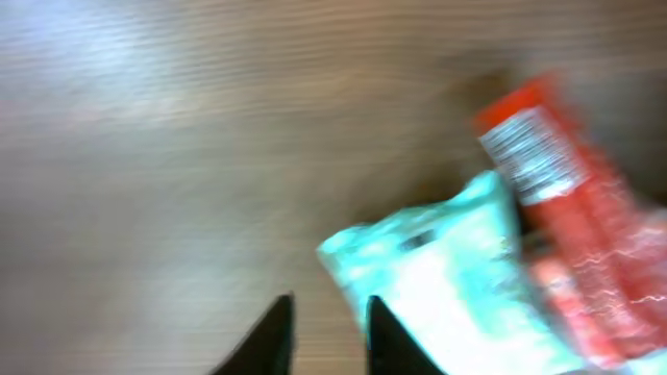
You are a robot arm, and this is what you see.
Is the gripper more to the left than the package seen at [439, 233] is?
yep

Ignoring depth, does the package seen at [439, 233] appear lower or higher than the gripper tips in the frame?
The package seen at [439, 233] is higher in the frame.

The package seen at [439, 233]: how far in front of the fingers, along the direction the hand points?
The package seen at [439, 233]: 4.5 centimeters.

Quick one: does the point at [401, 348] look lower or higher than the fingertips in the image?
The point at [401, 348] is lower in the image.

